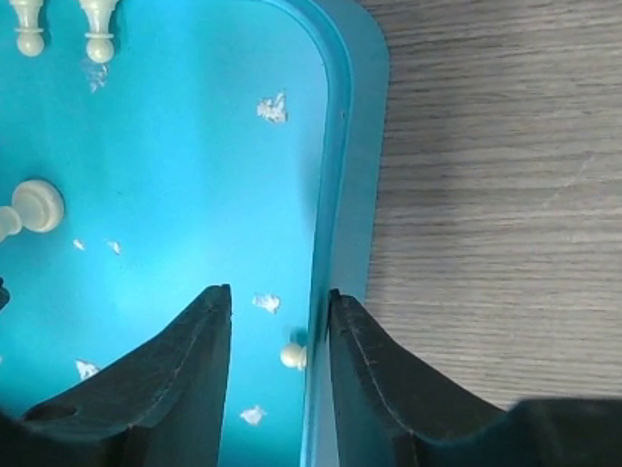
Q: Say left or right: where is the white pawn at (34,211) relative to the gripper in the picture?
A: left
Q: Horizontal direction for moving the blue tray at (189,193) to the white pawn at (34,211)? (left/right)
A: left
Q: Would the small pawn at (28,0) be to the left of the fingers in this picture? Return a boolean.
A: true
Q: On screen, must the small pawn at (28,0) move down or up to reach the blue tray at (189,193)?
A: down
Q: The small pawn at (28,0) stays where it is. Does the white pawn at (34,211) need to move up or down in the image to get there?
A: up
